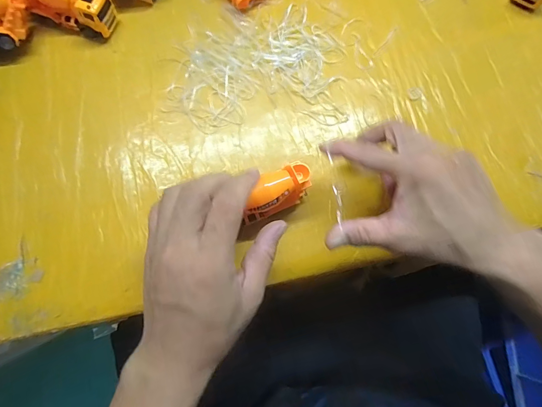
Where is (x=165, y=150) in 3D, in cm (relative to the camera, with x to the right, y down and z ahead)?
(-11.1, -5.6, 35.7)

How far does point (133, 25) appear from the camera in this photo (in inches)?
15.13

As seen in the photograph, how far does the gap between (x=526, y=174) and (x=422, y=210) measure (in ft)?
0.674

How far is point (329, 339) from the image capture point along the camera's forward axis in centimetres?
41.8

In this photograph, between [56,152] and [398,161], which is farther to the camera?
[56,152]

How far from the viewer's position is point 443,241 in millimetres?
277

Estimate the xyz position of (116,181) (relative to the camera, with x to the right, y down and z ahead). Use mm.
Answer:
(-157, -23, 343)

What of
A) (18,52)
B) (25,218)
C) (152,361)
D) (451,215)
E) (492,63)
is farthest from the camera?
(492,63)

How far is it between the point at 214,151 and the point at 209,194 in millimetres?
127

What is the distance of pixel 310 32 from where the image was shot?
408 mm

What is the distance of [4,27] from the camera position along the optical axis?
0.329 m

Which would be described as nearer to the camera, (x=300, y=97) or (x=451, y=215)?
(x=451, y=215)

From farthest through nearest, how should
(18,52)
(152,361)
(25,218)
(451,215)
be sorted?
1. (18,52)
2. (25,218)
3. (451,215)
4. (152,361)

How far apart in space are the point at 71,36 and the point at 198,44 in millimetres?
147

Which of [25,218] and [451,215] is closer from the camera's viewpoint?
[451,215]

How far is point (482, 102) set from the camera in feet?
1.371

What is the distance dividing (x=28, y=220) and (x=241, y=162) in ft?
0.707

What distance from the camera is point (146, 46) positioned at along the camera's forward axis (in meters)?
0.381

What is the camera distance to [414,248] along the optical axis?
28.6cm

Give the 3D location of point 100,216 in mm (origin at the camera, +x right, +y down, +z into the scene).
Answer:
(-168, 13, 333)

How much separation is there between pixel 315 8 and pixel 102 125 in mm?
293

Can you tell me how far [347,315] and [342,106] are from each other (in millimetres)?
241

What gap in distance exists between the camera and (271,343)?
15.98 inches
